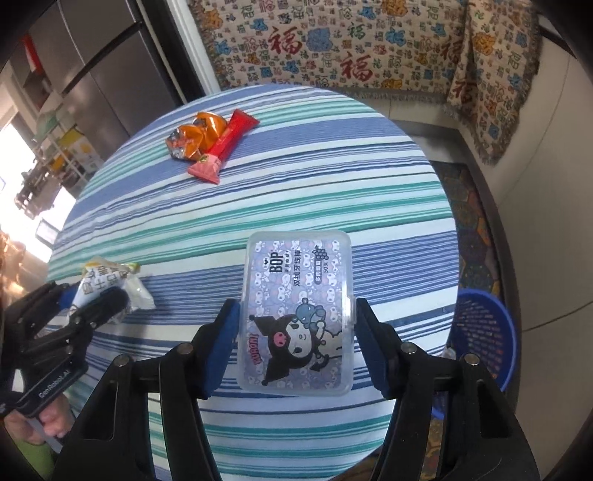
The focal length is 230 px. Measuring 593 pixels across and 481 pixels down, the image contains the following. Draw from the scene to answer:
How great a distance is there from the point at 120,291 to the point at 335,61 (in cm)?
87.0

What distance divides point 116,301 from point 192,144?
0.211m

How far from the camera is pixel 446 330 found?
13.7cm

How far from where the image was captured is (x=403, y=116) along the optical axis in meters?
0.767

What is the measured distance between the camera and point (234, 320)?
10.1cm

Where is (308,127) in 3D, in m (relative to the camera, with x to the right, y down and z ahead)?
(0.018, -0.153, 0.271)

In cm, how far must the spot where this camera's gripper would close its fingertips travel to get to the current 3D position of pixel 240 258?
8.1

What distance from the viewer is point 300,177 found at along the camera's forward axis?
0.226 meters

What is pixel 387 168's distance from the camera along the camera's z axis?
0.218m

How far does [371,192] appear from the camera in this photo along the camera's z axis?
205mm

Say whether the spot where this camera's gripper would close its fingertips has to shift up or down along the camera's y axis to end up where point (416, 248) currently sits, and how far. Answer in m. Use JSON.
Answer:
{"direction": "up", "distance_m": 0.033}

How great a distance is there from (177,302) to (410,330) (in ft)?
0.629

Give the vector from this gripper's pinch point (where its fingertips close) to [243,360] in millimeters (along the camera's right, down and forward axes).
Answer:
(-25, 18, -33)

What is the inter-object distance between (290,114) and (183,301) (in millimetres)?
281

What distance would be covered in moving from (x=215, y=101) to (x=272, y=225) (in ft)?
1.123

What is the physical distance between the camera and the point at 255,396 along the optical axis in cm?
13.6

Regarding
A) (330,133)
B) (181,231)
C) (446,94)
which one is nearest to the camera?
(181,231)

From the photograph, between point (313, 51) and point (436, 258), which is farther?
point (313, 51)

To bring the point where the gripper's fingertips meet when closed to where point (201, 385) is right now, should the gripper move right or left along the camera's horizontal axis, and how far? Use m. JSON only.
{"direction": "left", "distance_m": 0.033}

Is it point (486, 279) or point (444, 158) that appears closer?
point (486, 279)

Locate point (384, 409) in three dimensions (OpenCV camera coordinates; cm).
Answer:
(6.2, 11.5, 11.9)

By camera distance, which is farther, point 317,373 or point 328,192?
point 328,192

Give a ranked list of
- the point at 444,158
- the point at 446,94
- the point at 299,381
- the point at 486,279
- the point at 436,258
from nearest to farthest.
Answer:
the point at 299,381 < the point at 436,258 < the point at 486,279 < the point at 446,94 < the point at 444,158

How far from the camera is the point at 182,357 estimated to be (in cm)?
6.7

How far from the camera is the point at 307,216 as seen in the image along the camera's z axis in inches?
7.93

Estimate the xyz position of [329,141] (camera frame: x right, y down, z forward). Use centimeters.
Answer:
(4.1, -12.3, 25.1)

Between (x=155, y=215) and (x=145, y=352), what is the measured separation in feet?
0.512
